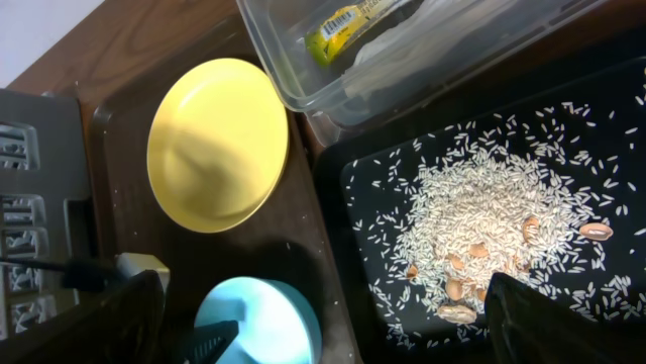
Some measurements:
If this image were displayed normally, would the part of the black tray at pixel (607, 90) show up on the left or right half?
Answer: Right.
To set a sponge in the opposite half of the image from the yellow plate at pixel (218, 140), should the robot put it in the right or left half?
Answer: Right.
